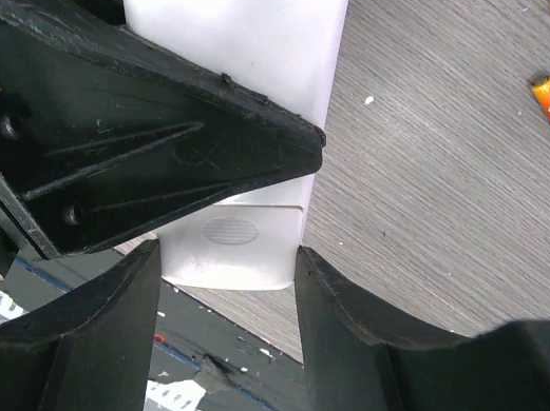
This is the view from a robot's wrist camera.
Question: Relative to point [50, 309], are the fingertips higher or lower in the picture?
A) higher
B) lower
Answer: A

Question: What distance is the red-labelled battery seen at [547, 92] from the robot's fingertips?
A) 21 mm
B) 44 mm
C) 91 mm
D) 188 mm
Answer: D

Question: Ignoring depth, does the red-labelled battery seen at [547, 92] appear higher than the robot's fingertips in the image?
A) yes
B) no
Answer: A

